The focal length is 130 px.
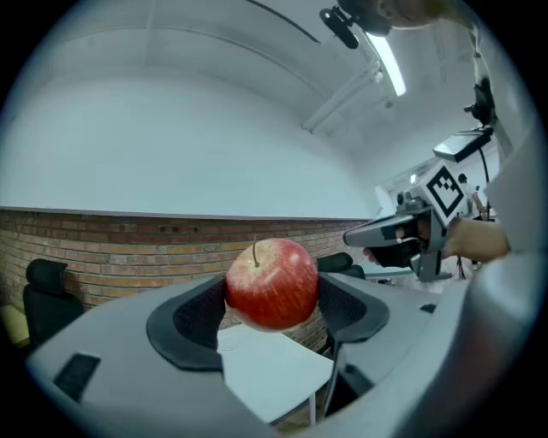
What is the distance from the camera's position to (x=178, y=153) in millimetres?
582

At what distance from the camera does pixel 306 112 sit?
163.6 centimetres

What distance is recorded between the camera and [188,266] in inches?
23.72

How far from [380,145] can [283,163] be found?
2750 millimetres

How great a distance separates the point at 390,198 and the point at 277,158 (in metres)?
3.804

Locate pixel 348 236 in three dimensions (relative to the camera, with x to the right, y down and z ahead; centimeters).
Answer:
(11.5, 2.9, 18.3)

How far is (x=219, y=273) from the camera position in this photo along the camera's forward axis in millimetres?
684

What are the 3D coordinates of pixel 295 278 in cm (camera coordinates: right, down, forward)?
(1.3, 3.7, 7.3)

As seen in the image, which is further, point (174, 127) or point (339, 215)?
point (339, 215)

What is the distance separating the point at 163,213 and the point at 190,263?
30.2 centimetres

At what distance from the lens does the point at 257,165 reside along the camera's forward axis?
0.890 metres

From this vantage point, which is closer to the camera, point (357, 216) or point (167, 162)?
point (167, 162)

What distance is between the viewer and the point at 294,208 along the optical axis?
38.75 inches

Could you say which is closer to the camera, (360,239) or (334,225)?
(360,239)

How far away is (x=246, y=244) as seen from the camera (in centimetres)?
83.2

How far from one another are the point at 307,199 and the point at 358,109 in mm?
2214

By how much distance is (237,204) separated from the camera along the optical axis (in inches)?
28.54
